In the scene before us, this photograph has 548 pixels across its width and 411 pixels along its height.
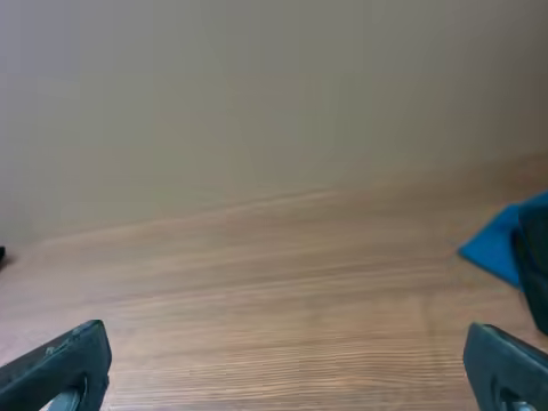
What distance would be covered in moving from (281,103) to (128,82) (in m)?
0.236

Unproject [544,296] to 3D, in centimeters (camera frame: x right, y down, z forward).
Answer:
(22.8, 7.7, 29.7)

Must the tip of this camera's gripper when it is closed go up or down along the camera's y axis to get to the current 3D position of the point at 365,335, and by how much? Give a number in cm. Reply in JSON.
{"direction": "down", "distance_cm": 8.4}

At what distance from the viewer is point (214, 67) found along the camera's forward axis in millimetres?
551

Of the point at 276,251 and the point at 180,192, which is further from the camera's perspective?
the point at 180,192

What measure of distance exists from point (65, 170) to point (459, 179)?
658 millimetres

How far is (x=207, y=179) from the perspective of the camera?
64.2 cm

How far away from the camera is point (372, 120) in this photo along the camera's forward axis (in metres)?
0.560

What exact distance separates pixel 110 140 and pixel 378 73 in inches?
17.43

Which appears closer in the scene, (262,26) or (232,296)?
(232,296)

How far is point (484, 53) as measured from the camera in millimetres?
494

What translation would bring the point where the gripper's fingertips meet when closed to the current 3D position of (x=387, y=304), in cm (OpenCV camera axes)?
(10.7, 6.3, 26.5)

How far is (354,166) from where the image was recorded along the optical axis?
0.599 m

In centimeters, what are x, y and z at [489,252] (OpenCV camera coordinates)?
(22.9, 5.0, 37.9)

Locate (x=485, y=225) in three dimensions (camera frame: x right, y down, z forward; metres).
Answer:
(0.246, 0.023, 0.414)

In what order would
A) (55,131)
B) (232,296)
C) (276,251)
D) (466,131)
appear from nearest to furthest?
(232,296) < (276,251) < (466,131) < (55,131)

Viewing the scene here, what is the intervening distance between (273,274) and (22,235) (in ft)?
1.884

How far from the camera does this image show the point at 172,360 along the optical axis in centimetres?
36.6

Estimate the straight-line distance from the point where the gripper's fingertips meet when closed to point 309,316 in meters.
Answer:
0.291

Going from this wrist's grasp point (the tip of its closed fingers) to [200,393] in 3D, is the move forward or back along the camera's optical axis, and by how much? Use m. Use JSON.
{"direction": "forward", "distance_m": 0.228}

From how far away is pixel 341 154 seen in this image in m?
0.592

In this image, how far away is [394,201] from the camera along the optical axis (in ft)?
1.775

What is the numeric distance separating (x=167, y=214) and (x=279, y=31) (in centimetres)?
36.9

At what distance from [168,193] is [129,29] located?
0.264 metres

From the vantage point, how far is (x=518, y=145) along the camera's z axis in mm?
551

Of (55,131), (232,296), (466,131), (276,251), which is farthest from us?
(55,131)

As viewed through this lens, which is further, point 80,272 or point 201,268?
point 80,272
